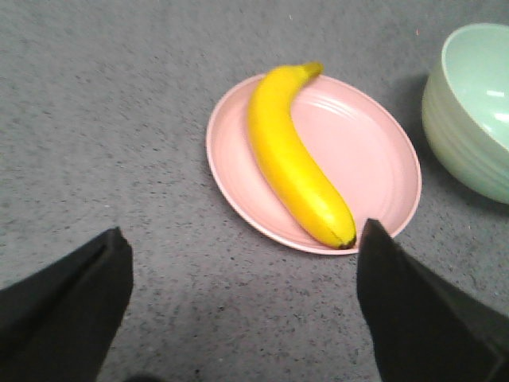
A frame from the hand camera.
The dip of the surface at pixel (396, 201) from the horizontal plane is 44 degrees.
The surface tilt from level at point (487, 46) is 81 degrees.
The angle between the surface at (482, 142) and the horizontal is 77 degrees.
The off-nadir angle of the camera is 33 degrees.
